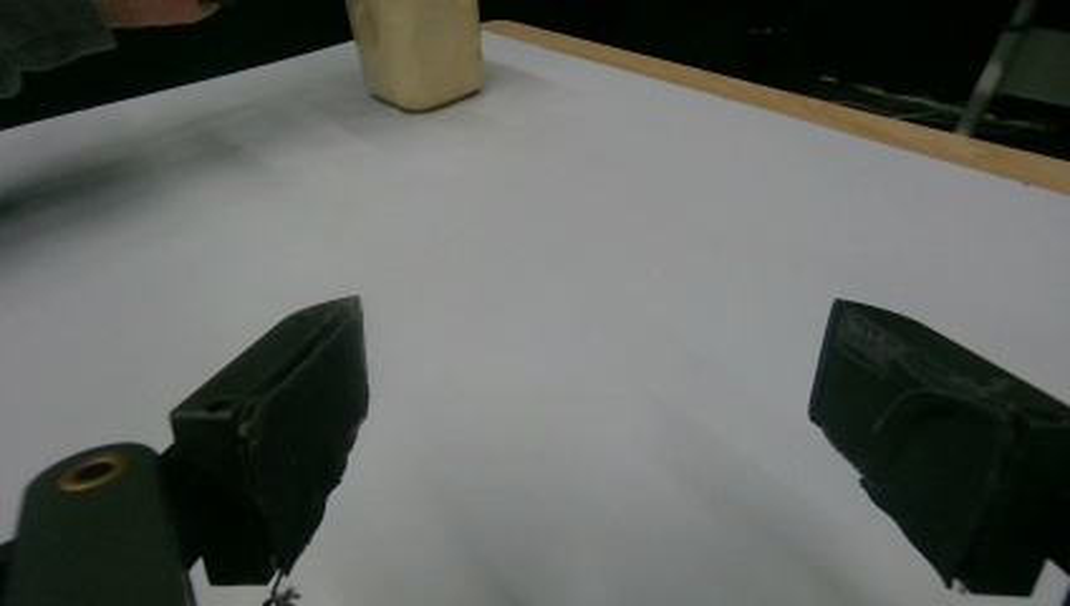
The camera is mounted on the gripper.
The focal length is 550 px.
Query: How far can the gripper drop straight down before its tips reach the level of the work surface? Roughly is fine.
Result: 9 cm
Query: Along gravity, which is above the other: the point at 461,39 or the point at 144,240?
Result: the point at 461,39
